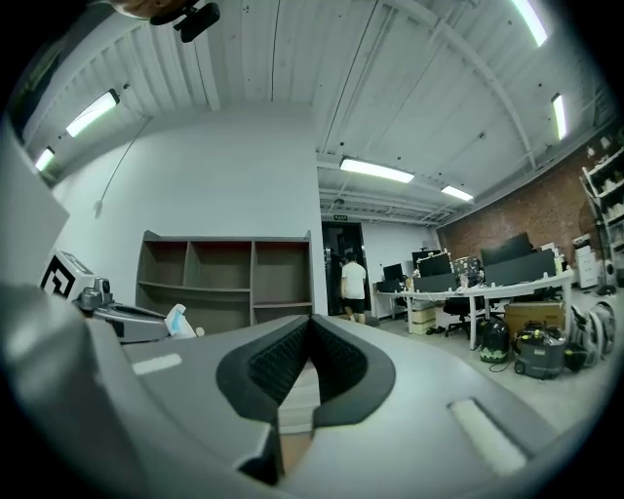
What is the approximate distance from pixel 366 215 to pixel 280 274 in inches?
130.81

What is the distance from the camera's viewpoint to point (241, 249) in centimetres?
70.2

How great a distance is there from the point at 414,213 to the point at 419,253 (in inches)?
45.61

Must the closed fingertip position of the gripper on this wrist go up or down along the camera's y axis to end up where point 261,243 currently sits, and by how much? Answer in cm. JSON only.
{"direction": "up", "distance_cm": 6.2}

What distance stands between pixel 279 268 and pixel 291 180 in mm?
556

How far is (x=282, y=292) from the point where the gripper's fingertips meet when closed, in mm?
630

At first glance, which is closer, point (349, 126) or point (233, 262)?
point (233, 262)

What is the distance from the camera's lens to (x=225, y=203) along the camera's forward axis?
2.544 ft

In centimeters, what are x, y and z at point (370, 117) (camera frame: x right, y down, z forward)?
(68.9, -152.8, 136.5)

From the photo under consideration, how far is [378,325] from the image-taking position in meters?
2.767

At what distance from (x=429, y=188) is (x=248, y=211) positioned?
10.480ft

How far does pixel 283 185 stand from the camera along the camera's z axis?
0.871 metres

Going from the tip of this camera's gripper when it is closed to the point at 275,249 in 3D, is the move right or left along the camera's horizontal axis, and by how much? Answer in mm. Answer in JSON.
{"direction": "left", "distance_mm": 178}

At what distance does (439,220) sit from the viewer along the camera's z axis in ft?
12.642

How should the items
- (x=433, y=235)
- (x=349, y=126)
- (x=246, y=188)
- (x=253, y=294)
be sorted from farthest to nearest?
(x=433, y=235) > (x=349, y=126) > (x=246, y=188) > (x=253, y=294)

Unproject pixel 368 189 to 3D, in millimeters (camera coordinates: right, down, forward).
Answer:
(1119, -1119, 2755)

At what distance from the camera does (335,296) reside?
10.858ft

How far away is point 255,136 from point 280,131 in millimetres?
208

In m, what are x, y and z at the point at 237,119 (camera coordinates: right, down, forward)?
(-0.671, -1.128, 0.994)

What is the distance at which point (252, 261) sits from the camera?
58.6 cm

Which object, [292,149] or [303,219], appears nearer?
[303,219]

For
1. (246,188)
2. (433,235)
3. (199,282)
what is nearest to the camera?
(199,282)

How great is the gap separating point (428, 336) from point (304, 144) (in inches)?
118.35

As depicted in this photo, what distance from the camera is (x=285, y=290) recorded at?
69.9cm

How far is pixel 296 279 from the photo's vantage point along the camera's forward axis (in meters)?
0.722

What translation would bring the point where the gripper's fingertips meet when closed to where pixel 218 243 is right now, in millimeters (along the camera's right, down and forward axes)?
(-418, -62, 498)
